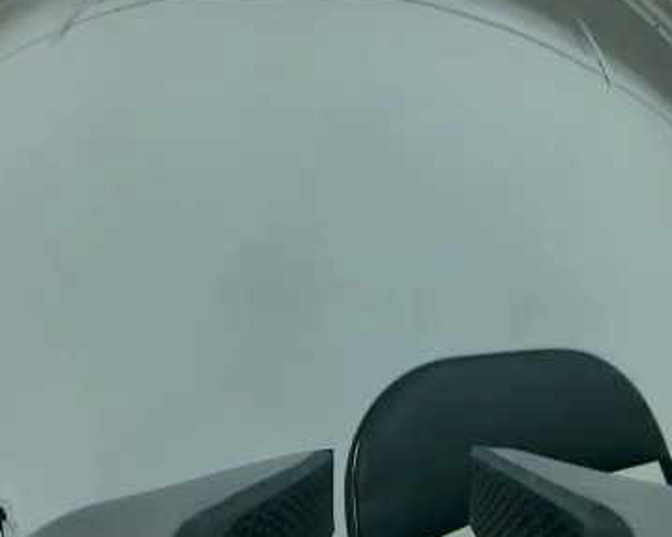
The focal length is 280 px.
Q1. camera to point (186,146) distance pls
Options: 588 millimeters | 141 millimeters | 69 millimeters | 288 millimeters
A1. 588 millimeters

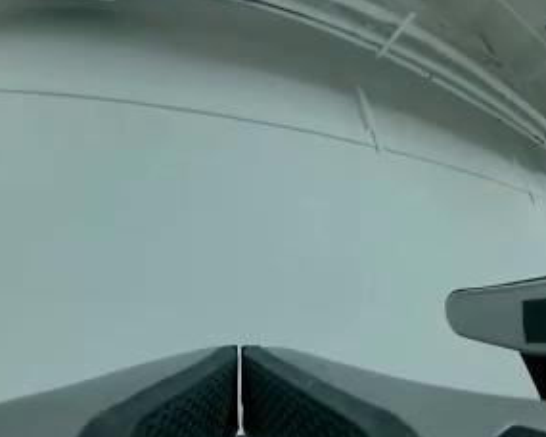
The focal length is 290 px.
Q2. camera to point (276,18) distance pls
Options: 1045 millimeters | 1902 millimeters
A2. 1902 millimeters

